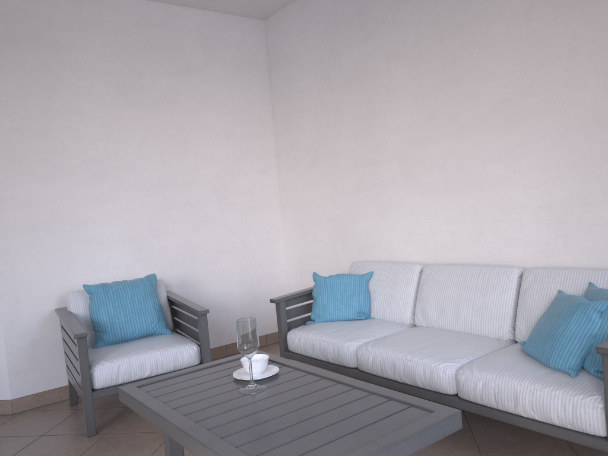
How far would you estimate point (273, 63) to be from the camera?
4.69 meters

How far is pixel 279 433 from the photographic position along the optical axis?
1.67 m

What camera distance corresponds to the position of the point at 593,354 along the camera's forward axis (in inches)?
82.6

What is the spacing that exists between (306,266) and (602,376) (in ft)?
9.13

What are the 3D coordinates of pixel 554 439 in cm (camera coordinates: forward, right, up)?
(245, 117, -98)

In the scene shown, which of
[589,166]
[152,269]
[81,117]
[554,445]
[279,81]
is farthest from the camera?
[279,81]

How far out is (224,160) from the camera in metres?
4.46

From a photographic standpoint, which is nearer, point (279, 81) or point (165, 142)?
point (165, 142)

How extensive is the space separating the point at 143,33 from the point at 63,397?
2.75 m

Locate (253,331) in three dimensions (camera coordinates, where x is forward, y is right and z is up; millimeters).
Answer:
(2078, -200, -407)

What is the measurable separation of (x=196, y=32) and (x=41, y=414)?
308 centimetres

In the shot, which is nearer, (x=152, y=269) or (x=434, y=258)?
(x=434, y=258)

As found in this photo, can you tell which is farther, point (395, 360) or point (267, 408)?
point (395, 360)

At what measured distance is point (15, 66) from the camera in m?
3.53

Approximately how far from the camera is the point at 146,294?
356 cm

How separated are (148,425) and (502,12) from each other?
3.09 metres

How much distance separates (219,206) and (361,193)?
124 centimetres

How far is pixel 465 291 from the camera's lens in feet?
9.74

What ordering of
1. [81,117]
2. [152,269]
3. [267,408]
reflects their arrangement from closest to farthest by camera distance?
[267,408], [81,117], [152,269]

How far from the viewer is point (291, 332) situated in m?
3.45

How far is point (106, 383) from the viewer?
304 centimetres

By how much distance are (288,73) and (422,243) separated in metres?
1.98

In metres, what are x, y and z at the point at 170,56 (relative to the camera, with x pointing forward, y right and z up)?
(4.20, -1.06, 1.37)
